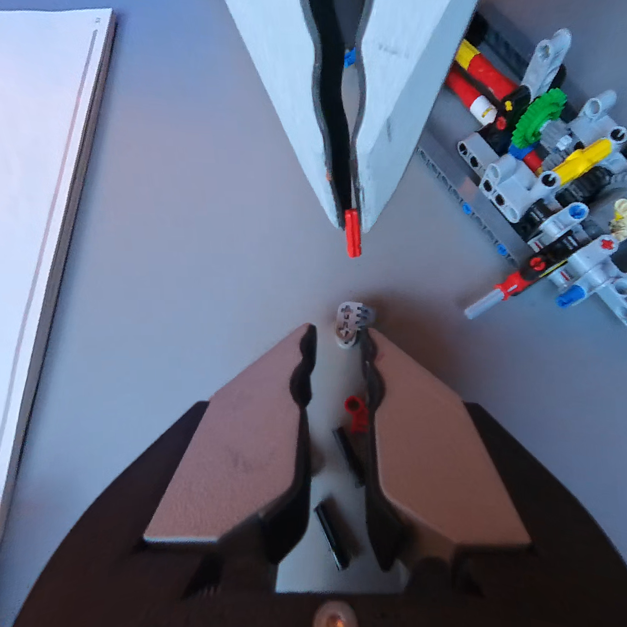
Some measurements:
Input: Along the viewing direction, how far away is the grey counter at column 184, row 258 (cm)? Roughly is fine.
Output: About 18 centimetres.
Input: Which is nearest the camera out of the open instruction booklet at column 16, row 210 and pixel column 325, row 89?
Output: Pixel column 325, row 89.
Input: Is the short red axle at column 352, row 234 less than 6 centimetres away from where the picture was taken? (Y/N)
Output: N.
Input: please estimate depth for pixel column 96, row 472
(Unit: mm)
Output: About 154 millimetres.
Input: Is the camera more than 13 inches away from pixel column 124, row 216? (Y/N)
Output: N.
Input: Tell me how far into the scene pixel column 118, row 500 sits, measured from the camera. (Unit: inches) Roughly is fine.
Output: About 3 inches.
